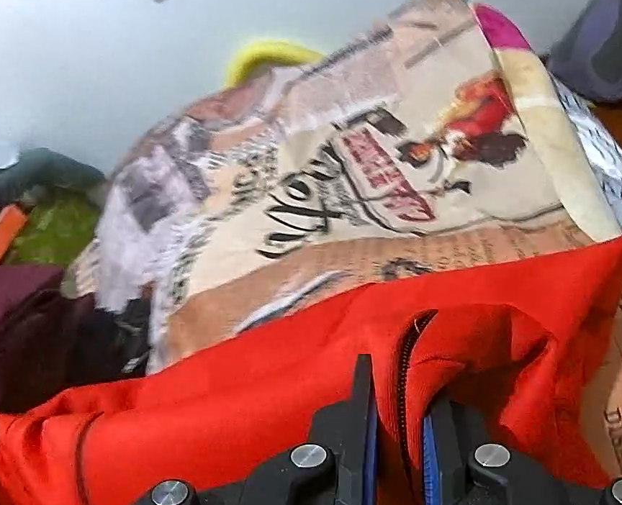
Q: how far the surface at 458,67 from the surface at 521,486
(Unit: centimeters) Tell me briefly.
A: The real-world distance between the surface at 458,67 and the surface at 521,486 is approximately 57.1 cm.
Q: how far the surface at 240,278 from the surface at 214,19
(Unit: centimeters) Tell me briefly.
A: The real-world distance between the surface at 240,278 and the surface at 214,19 is approximately 116.3 cm.
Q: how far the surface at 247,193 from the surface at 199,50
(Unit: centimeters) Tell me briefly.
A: The real-world distance between the surface at 247,193 and the surface at 199,50 is approximately 94.7 cm.
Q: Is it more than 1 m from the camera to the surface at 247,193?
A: No
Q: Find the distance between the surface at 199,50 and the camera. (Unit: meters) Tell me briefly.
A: The depth of the surface at 199,50 is 1.308 m.
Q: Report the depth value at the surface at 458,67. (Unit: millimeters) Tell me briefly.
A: The surface at 458,67 is at a depth of 529 mm.
